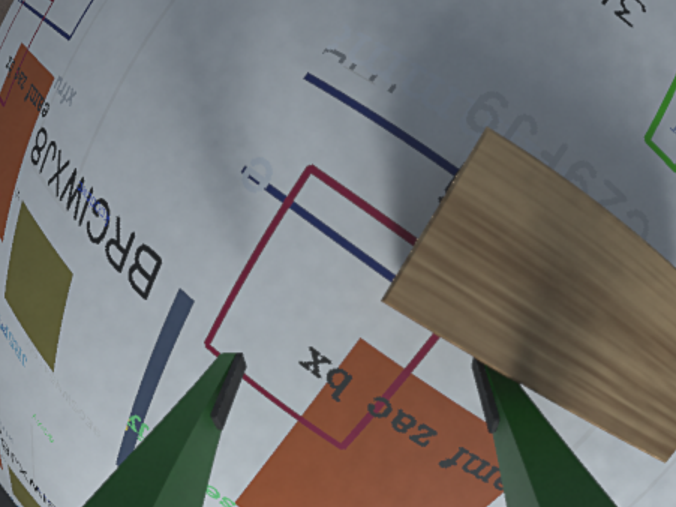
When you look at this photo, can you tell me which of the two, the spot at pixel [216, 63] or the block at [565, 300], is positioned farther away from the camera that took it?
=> The spot at pixel [216, 63].
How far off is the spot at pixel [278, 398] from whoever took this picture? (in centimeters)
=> 15.2 cm.
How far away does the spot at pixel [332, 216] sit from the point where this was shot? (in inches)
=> 5.4 in.
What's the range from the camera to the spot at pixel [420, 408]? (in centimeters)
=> 13.6 cm.
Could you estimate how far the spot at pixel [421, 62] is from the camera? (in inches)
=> 4.9 in.
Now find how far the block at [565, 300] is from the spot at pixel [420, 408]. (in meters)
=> 0.082 m.
